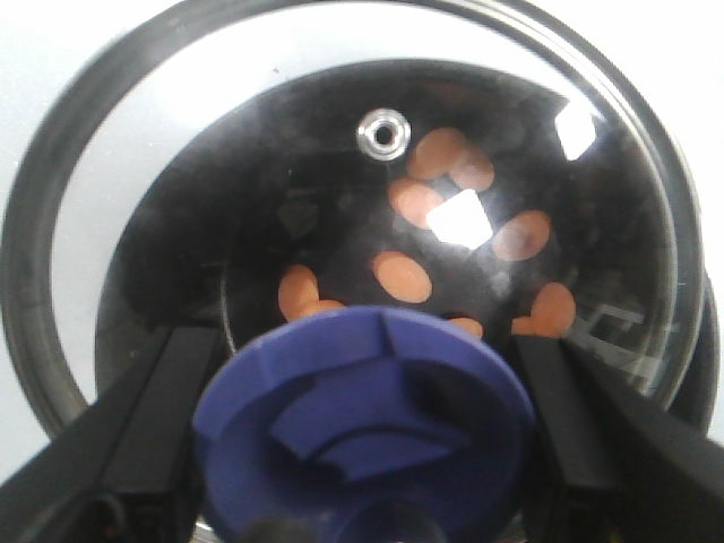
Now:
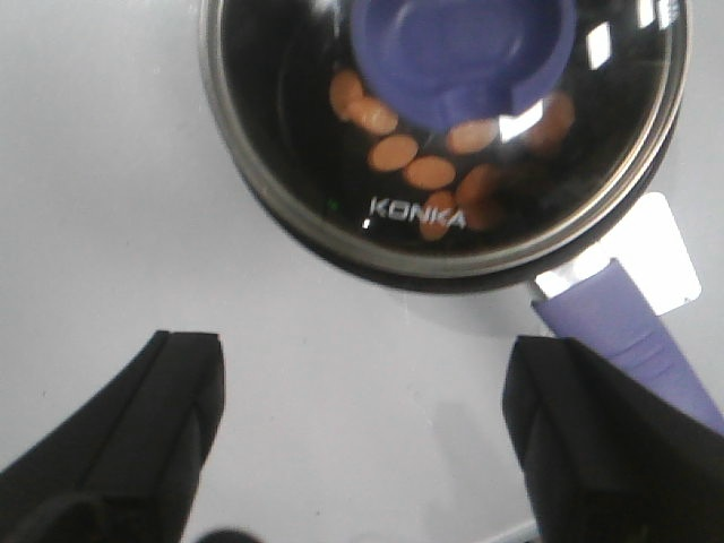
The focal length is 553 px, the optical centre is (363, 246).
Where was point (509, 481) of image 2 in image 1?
out of view
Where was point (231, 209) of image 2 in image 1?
hidden
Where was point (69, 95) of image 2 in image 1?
out of view
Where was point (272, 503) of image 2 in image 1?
out of view
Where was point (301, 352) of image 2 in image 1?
out of view
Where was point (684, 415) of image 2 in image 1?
on the gripper
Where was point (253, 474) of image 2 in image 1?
out of view
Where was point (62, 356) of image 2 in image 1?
out of view
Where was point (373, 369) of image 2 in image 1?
out of view
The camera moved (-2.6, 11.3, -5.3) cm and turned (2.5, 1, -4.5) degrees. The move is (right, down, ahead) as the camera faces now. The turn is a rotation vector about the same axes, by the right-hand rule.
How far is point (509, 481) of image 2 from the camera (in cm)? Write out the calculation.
Same point in image 1: out of view, so can't triangulate
Estimated depth ≈ 31.0 cm
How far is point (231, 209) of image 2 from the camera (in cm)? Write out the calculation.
Same point in image 1: hidden, so can't triangulate
Estimated depth ≈ 29.9 cm
